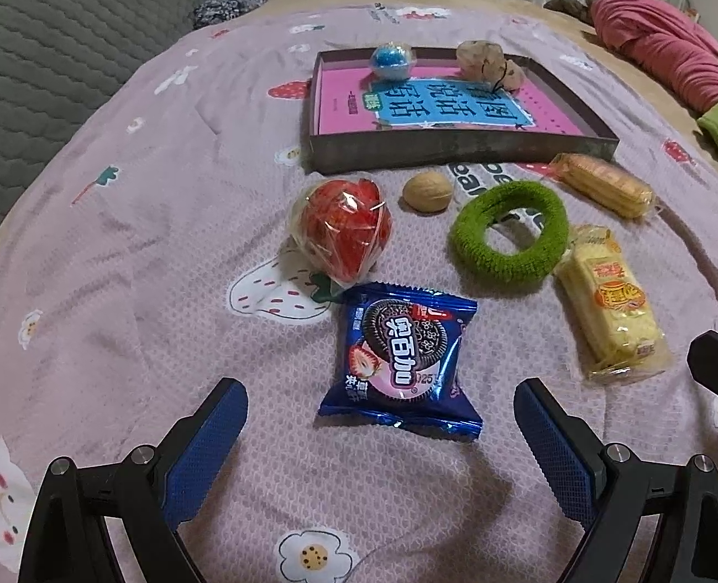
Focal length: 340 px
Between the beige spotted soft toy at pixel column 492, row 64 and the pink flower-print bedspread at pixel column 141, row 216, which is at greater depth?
The beige spotted soft toy.
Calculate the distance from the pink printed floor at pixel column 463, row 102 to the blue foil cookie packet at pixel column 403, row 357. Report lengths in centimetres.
31.3 cm.
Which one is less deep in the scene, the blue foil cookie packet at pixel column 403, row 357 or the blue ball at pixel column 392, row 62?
The blue foil cookie packet.
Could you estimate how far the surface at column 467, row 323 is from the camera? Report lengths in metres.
0.168 m.
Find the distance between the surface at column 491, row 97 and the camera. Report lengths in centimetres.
33.6 cm.
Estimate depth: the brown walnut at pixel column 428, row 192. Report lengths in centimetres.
22.3 cm.
